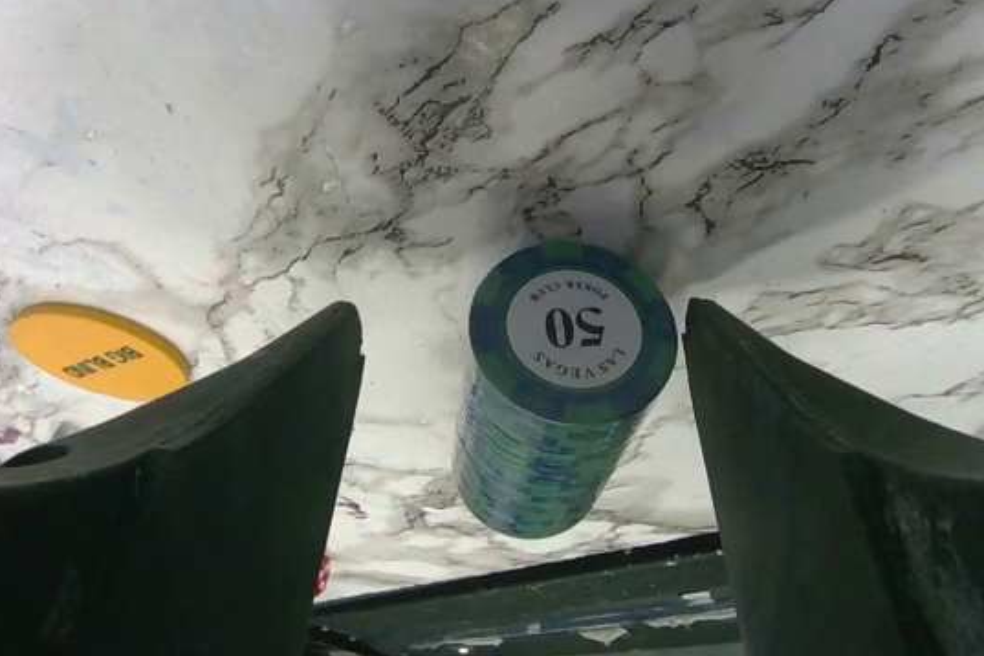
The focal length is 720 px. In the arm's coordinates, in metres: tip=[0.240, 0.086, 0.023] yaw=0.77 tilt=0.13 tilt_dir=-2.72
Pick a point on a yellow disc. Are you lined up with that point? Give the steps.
Yellow disc: at (96, 350)
Spot straight below the gripper: (523, 317)
Offset right in the image ~ -0.125 m
Offset up in the image ~ -0.046 m
Image right, in the arm's axes = (cos(yaw), sin(yaw)) = (cos(0.77), sin(0.77)) = (0.718, 0.696)
Image up, in the arm's axes = (-sin(yaw), cos(yaw)) = (-0.696, 0.718)
Move = offset right * image right + offset up * image up = -0.125 * (0.718, 0.696) + (-0.046) * (-0.696, 0.718) = (-0.058, -0.120) m
Target = tip + move = (0.240, 0.086) + (-0.058, -0.120) = (0.182, -0.034) m
Distance to move = sqrt((-0.058)**2 + (-0.120)**2) = 0.133 m
Lined up (within 0.02 m)? 0.133 >= 0.02, so no
